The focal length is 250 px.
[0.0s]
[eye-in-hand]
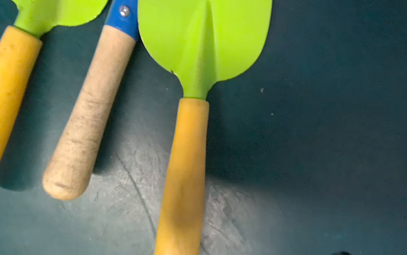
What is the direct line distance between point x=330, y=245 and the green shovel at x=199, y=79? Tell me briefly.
About 12.8 centimetres apart.
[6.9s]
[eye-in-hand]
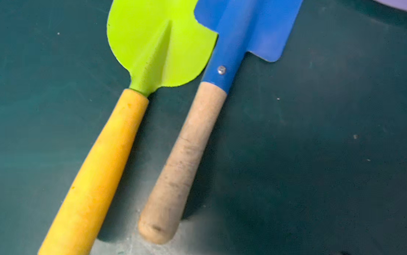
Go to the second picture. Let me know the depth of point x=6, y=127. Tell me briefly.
It's 18.4 centimetres away.
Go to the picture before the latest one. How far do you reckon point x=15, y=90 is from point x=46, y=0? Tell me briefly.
About 5.0 centimetres.
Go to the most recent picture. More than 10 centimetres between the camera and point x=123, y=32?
Yes.
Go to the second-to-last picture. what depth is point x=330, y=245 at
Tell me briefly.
That's 15.6 centimetres.
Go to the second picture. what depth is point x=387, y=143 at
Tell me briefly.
I'd estimate 14.8 centimetres.
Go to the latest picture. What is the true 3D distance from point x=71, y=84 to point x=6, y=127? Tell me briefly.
Roughly 5.8 centimetres.
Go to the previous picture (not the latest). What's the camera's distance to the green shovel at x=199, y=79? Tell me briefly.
It's 14.2 centimetres away.
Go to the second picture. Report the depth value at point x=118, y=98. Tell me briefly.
About 17.5 centimetres.
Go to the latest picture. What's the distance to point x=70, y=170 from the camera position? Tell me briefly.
Close to 17.3 centimetres.
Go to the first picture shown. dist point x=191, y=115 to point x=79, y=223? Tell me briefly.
Roughly 10.1 centimetres.
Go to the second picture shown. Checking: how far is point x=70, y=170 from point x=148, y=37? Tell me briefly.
About 10.2 centimetres.
